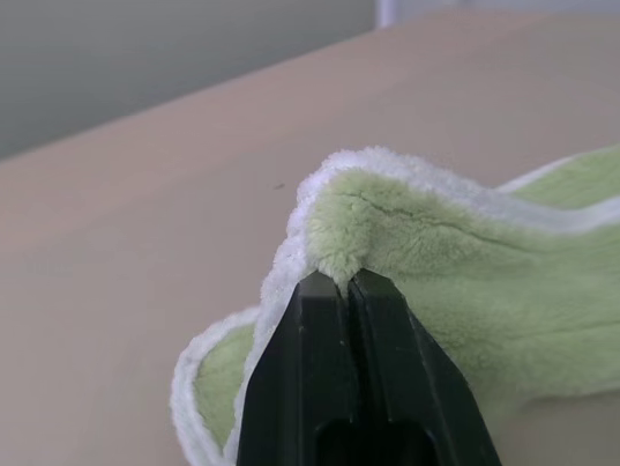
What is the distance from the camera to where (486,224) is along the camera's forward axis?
11.4cm

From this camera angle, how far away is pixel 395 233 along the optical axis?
10.5cm

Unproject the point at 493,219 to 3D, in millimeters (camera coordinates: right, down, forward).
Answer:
(46, -3, 116)

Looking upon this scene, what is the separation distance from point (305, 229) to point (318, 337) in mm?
30

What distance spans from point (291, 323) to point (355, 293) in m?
0.015

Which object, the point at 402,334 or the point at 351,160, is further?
the point at 351,160

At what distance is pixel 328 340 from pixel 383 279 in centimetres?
2.3

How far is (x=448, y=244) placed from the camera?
0.364 ft

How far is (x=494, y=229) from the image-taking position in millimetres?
116

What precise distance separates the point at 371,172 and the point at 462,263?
0.036m

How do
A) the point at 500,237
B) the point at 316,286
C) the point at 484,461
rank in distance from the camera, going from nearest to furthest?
the point at 484,461, the point at 316,286, the point at 500,237

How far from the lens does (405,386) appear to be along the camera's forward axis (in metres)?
0.063

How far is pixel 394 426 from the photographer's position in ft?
0.194

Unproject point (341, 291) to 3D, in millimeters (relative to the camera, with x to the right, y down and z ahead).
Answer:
(6, 11, 88)

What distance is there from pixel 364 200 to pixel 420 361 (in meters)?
0.041

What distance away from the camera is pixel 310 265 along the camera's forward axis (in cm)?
9.3

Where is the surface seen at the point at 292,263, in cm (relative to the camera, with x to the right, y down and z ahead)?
(-0.4, 0.6, 9.5)

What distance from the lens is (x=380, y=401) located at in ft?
0.202

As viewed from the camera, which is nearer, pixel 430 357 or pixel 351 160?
pixel 430 357

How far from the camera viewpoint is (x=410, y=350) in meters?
0.069

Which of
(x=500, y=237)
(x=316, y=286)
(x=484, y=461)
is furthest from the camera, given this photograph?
(x=500, y=237)

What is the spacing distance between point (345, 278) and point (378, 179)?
24 mm
